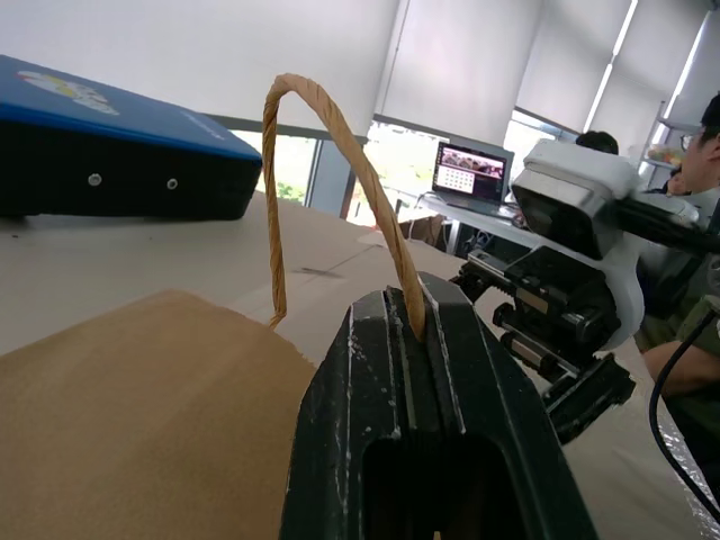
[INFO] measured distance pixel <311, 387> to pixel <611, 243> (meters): 0.18
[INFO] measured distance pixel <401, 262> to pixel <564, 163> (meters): 0.14
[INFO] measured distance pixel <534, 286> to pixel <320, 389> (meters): 0.16
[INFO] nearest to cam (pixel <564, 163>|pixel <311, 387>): pixel <311, 387>
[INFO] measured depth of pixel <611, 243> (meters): 0.19
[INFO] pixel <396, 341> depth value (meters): 0.07
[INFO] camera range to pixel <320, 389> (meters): 0.06
